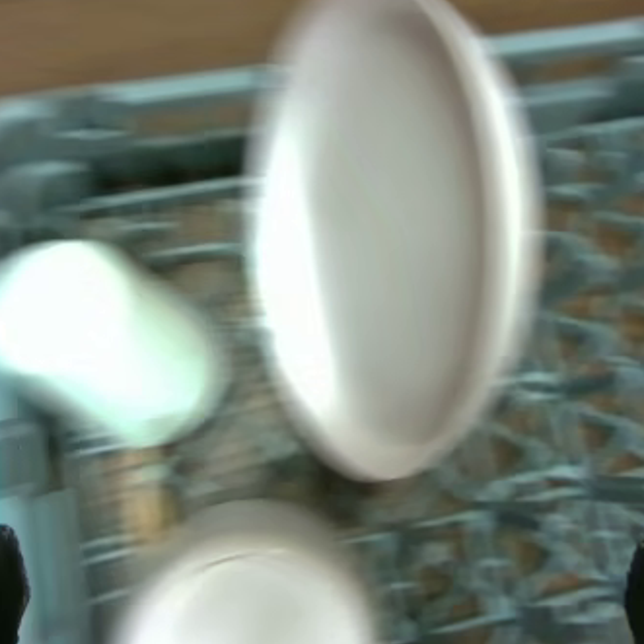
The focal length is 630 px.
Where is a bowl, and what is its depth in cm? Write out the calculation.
Location: (242, 606)
Endpoints: (135, 591), (366, 591)
Size in the image = 366 - 135 = 231 px
Actual size ≈ 8.9 cm
Distance = focal length · actual size / size in the image = 630 · 8.9 / 231 = 24.3 cm
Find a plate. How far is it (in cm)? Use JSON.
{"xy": [386, 236], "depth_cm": 23.7}
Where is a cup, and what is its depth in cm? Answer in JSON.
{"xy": [96, 343], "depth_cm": 23.8}
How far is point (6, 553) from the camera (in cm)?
9.1
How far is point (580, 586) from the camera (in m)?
0.323
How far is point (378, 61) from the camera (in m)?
0.220
